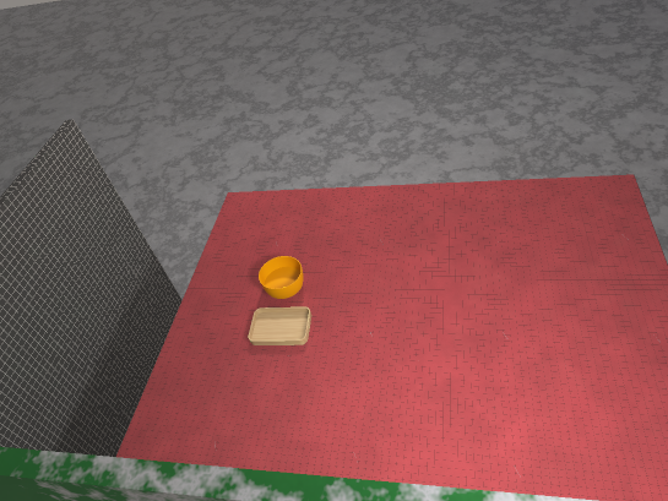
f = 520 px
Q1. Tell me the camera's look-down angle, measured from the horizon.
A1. 45 degrees.

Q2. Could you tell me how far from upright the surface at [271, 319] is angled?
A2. 89 degrees.

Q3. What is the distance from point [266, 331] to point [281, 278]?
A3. 0.120 meters.

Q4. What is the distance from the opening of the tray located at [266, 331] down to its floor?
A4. 0.011 meters.

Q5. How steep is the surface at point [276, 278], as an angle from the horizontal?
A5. 1 degree.

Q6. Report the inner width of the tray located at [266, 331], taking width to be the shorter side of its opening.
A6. 0.069 meters.

